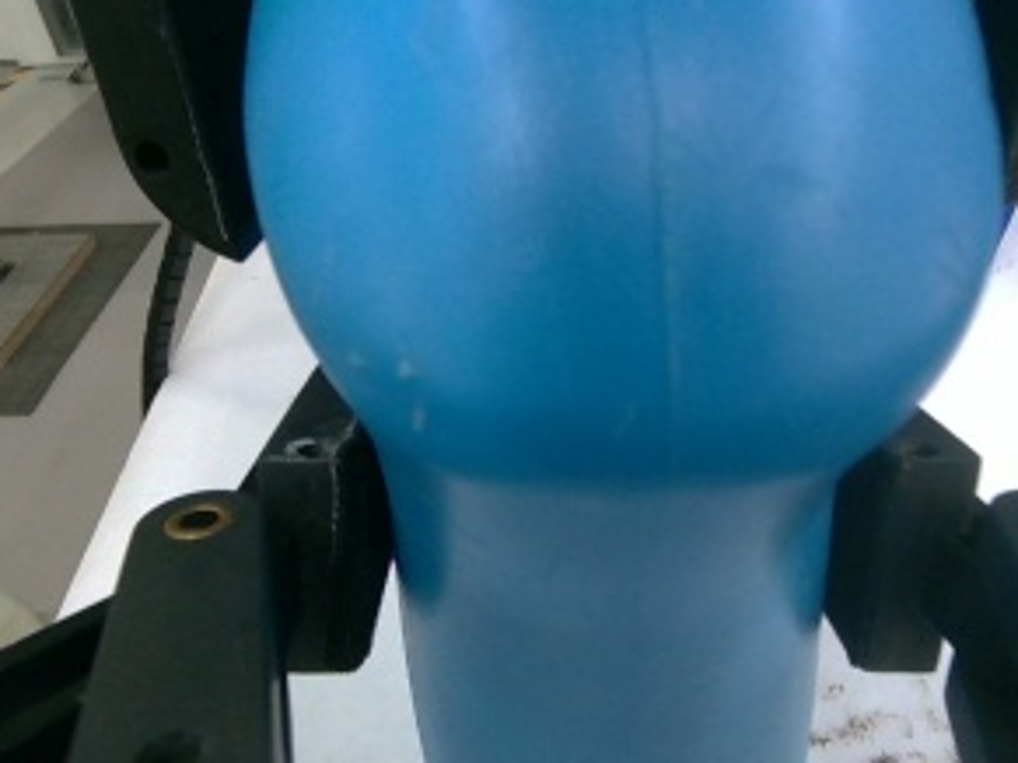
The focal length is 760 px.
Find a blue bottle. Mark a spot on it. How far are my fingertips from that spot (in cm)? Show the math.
Where the fingertips would meet: at (569, 386), depth ≈ 11.2 cm
Blue bottle: at (627, 141), depth ≈ 4.8 cm
Ahead = object depth − fingertip depth = 4.8 − 11.2 = -6.4 cm
Right of the fingertips ≈ -0.1 cm
Down from the fingertips ≈ -1.9 cm
Straight-line distance = √(ahead² + right² + down²) = √((-6.4)² + (-0.1)² + (-1.9)²) = 6.7 cm
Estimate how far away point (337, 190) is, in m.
0.054
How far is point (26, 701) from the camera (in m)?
0.063
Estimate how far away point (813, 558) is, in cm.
7.3
